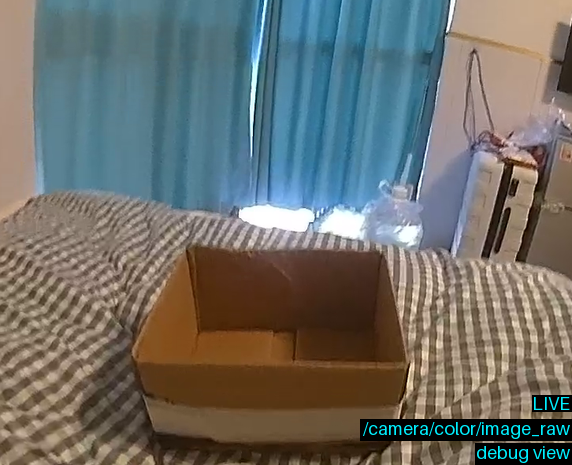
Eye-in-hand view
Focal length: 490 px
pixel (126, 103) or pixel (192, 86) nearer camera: pixel (126, 103)
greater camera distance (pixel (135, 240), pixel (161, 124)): pixel (161, 124)
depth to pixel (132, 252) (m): 0.720
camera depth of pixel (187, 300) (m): 0.520
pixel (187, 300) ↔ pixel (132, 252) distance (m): 0.242
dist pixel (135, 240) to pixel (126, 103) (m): 0.912
